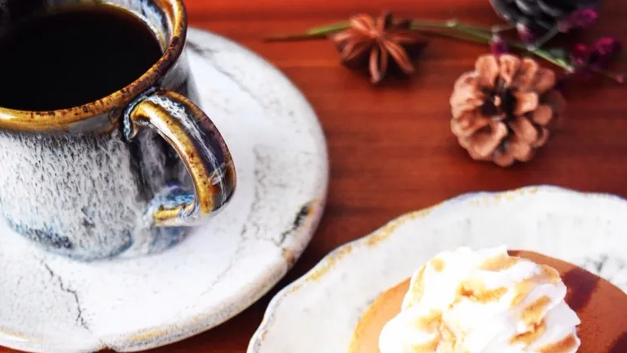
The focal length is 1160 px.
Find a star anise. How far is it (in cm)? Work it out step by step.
Position in the image: (380, 45)
Edge pixels: (331, 38), (422, 49)
Apparent size = √((422 - 331)² + (49 - 38)²) = 92 px
Actual size ≈ 3.1 cm
Depth = focal length × actual size / apparent size = 1160 × 3.1 / 92 = 39.1 cm
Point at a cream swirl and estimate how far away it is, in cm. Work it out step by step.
Position in the image: (486, 325)
Edge pixels: (396, 315), (578, 338)
Apparent size = √((578 - 396)² + (338 - 315)²) = 183 px
Actual size ≈ 4.4 cm
Depth = focal length × actual size / apparent size = 1160 × 4.4 / 183 = 27.9 cm
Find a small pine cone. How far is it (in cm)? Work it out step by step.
Position in the image: (504, 108)
Edge pixels: (462, 147), (549, 69)
Apparent size = √((549 - 462)² + (147 - 69)²) = 117 px
Actual size ≈ 3.6 cm
Depth = focal length × actual size / apparent size = 1160 × 3.6 / 117 = 35.7 cm
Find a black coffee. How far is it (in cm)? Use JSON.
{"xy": [65, 58], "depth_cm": 31.9}
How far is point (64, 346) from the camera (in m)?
0.31
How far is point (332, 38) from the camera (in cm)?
40.1
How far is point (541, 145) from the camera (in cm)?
35.8
